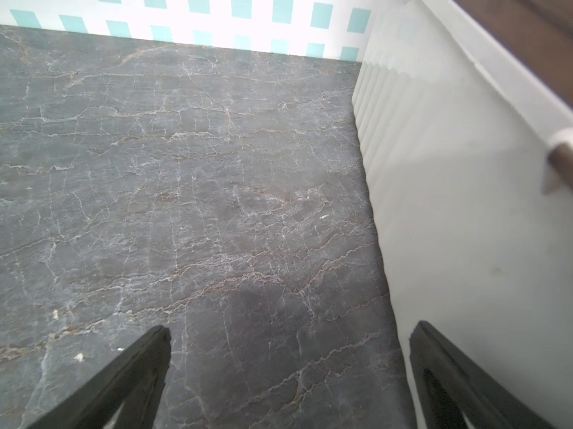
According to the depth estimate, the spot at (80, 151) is 21 cm from the camera.
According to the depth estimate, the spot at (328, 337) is 15 cm from the camera.
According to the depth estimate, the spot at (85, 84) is 26 cm from the camera.
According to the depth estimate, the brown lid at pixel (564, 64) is 6 cm from the camera.
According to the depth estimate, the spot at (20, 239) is 16 cm from the camera.
